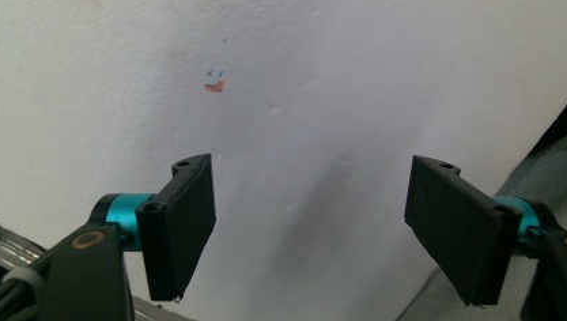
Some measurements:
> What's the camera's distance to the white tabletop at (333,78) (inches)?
I'd say 5.1 in.
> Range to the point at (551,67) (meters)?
Estimated at 0.121 m.
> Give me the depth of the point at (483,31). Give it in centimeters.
Approximately 12.0 cm.
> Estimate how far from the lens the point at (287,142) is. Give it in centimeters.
Maybe 13.7 cm.
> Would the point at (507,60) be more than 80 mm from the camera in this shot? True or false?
True.
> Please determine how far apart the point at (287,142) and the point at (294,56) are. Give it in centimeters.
Straight line: 3.8 cm.
